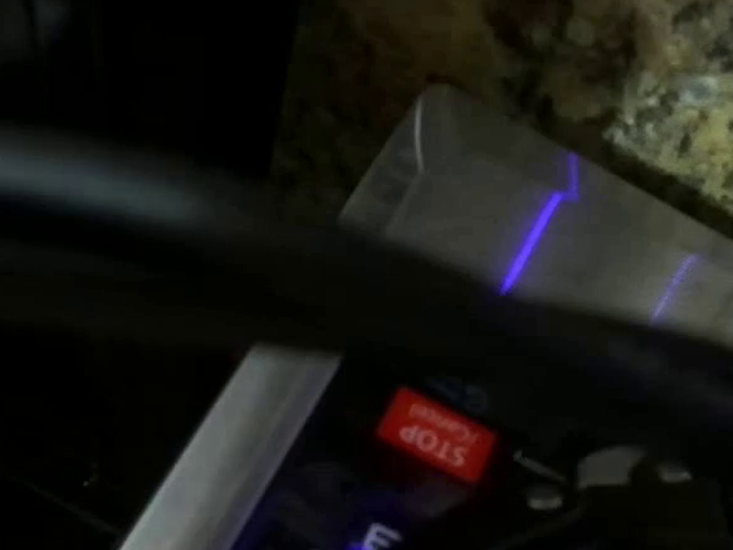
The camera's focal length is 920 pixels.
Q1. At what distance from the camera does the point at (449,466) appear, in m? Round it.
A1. Approximately 0.15 m

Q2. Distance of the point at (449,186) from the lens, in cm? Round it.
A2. Approximately 18 cm

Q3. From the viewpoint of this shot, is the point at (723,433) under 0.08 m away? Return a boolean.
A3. False

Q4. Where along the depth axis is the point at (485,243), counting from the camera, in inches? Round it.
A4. Approximately 7 in

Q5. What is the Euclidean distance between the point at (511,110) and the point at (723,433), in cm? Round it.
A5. Approximately 11 cm

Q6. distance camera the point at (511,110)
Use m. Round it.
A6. Approximately 0.23 m

